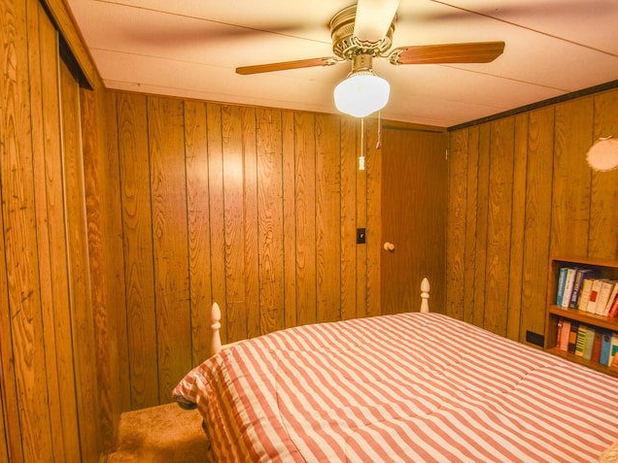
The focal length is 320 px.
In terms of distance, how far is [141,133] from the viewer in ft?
7.02

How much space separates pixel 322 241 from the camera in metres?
2.69

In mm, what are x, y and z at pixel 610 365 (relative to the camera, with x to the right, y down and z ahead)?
(1769, 785, 1894)

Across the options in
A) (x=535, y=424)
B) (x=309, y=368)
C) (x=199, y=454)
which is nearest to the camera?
(x=535, y=424)

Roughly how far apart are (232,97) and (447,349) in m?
2.04

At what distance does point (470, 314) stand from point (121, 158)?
10.2 ft

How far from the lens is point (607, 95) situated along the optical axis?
2.04 meters

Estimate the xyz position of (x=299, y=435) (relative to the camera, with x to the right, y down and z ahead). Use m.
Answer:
(-0.03, 0.60, 0.94)

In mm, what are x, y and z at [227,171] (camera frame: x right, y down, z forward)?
(-600, -446, 2375)

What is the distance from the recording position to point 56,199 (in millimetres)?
1145

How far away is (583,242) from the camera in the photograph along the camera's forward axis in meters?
2.19

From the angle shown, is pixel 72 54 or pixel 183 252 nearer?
pixel 72 54

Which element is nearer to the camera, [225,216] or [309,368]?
[309,368]

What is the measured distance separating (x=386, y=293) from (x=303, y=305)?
81 cm

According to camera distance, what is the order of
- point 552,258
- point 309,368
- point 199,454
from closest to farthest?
point 309,368
point 199,454
point 552,258

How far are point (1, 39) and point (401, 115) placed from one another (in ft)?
8.19

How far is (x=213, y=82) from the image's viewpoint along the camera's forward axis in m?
1.96

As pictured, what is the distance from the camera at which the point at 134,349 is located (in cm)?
219

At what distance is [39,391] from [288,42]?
1.57 metres

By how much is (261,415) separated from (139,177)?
1.77 meters

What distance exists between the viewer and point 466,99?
229 cm

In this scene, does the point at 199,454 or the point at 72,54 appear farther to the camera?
the point at 199,454

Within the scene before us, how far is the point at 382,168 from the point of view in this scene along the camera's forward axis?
2.88 meters
